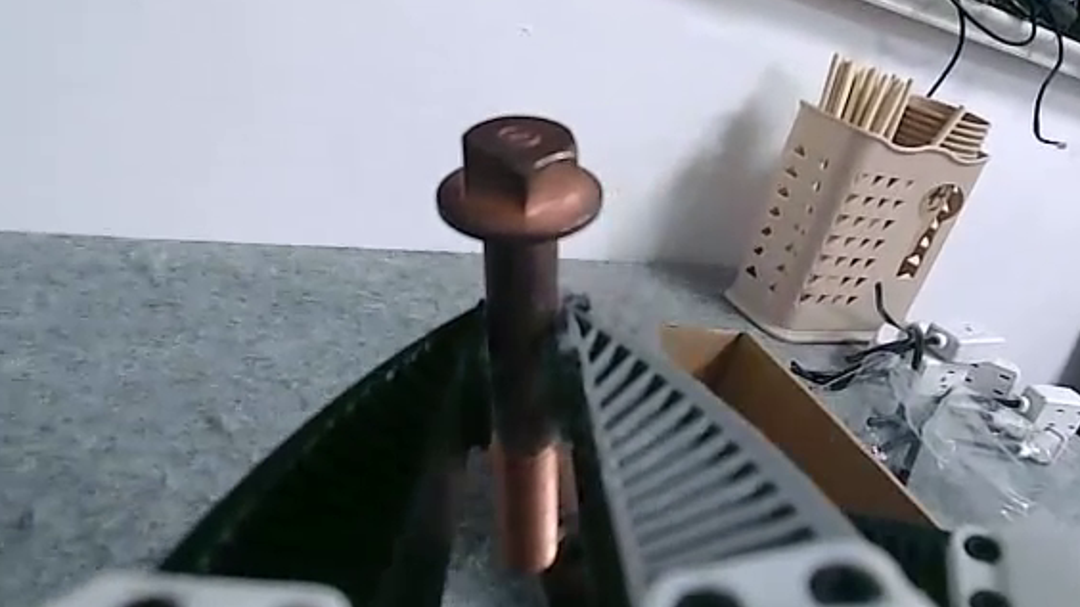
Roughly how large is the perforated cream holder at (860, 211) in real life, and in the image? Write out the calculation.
Actual size ≈ 15.4 cm
Opposite edges: (811, 341), (890, 142)
Size in the image = √((890 − 811)² + (341 − 142)²) = 214 px
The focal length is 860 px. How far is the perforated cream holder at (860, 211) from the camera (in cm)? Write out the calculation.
Depth = focal length × actual size / size in the image = 860 × 15.4 / 214 = 61.9 cm
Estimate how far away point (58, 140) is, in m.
0.424
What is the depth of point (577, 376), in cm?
10.7
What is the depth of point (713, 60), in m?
0.613
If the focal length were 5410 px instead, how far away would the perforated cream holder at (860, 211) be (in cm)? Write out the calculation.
Depth = focal length × actual size / size in the image = 5410 × 15.4 / 214 = 389.3 cm
